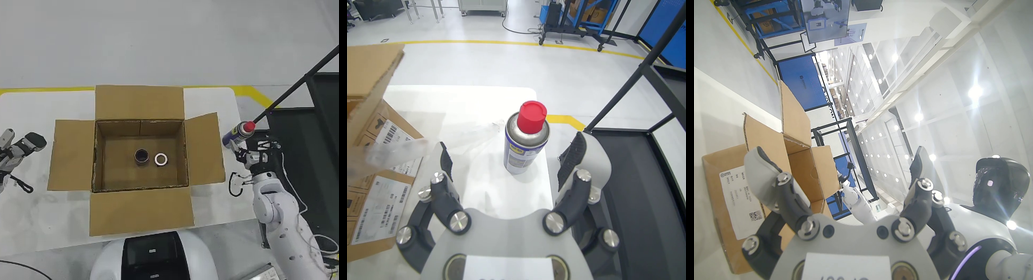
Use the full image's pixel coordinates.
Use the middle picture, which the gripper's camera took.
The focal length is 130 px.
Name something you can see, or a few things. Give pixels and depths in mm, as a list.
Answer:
- red cap [531, 118]: 145 mm
- slanted bar [636, 74]: 356 mm

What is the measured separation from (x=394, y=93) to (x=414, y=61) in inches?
65.29

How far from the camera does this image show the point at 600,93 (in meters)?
1.396

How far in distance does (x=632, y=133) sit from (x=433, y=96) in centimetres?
92.3

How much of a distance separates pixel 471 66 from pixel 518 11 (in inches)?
88.56

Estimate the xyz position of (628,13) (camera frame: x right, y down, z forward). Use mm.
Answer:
(2095, -2147, 1939)

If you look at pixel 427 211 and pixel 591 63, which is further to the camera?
pixel 591 63

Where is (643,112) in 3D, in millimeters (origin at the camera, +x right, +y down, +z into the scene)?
(1446, -231, 1277)

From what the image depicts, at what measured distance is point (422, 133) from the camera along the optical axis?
0.333 meters

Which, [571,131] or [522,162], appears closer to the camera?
[522,162]

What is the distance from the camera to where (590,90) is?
1.412m

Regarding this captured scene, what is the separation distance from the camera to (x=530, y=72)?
1530mm

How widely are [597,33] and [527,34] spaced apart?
1250mm

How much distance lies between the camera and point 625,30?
2.175 m

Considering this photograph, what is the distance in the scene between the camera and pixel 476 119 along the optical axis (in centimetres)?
36.5

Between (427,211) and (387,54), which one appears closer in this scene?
(427,211)

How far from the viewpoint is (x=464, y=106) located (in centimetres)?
38.8

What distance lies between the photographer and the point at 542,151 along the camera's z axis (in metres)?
0.328
